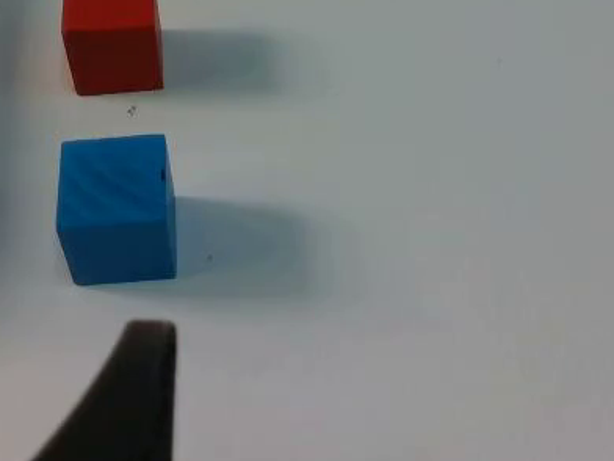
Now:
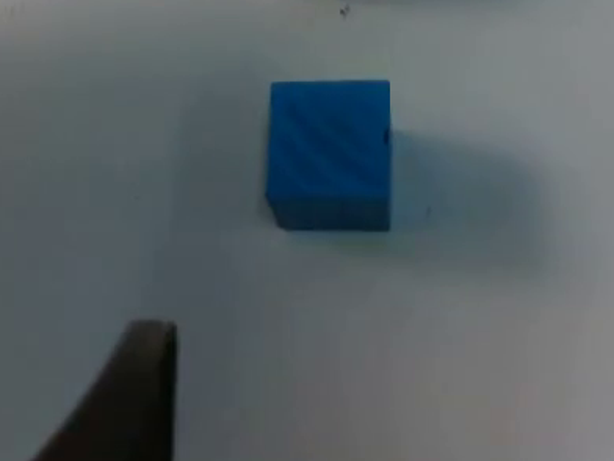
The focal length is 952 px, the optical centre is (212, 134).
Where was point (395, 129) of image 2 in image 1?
[177, 192]
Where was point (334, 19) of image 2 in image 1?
[122, 116]
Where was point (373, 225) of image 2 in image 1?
[161, 273]
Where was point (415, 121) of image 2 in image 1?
[197, 189]
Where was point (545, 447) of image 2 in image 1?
[323, 446]
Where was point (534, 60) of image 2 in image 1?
[293, 137]
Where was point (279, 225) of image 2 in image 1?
[73, 280]
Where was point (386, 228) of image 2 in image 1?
[172, 275]
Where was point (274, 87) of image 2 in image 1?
[64, 145]
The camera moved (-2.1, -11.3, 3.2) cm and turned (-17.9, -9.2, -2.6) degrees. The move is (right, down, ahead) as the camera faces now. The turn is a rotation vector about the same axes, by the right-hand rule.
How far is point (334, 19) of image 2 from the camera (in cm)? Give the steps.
In image 1: (122, 116)
Lens distortion: small
Corrected for the turn = (122, 116) rotated by (17.9, 9.2, 2.6) degrees = (284, -194)
Shift in y = -194 - 19 = -213 px
Pixels from centre = -194 - 134 = -328 px
Depth = (focal length · move down - pixels from centre · move ahead) / shift = (952 · (-11.3) - (-328) · 3.2) / (-213) = (-10757.6 - (-1049.6)) / (-213) = -9708 / (-213) = 45.6 cm
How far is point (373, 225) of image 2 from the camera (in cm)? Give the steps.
In image 1: (161, 273)
Lens distortion: small
Corrected for the turn = (161, 273) rotated by (17.9, 9.2, 2.6) degrees = (316, -26)
Shift in y = -26 - 225 = -251 px
Pixels from centre = -26 - 134 = -160 px
Depth = (focal length · move down - pixels from centre · move ahead) / shift = (952 · (-11.3) - (-160) · 3.2) / (-251) = (-10757.6 - (-512)) / (-251) = -10245.6 / (-251) = 40.8 cm
